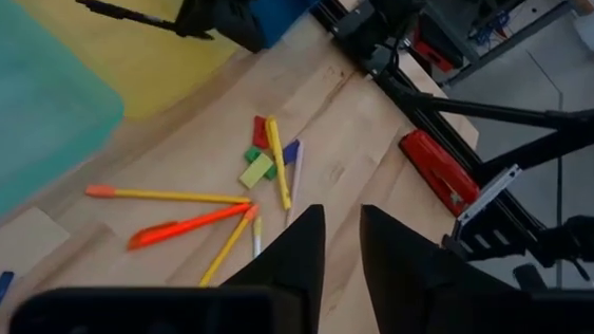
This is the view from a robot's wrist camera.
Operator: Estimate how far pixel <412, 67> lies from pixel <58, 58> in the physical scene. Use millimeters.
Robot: About 666 mm.
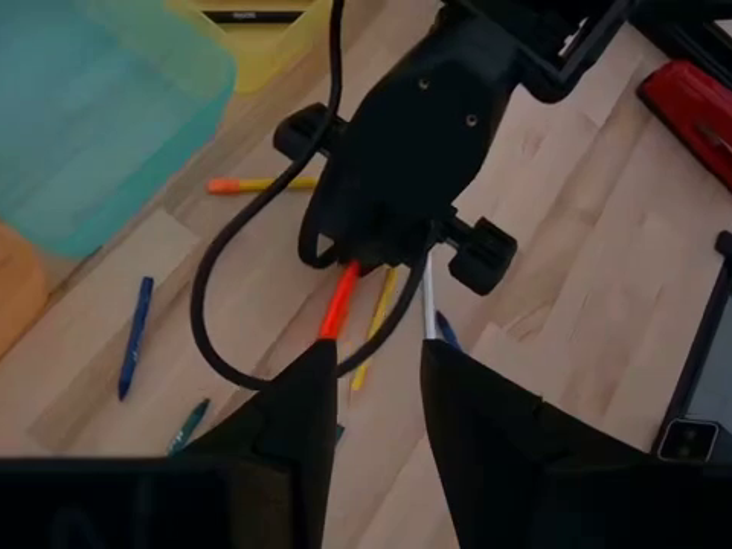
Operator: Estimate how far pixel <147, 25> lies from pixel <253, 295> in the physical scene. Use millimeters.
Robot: About 230 mm.
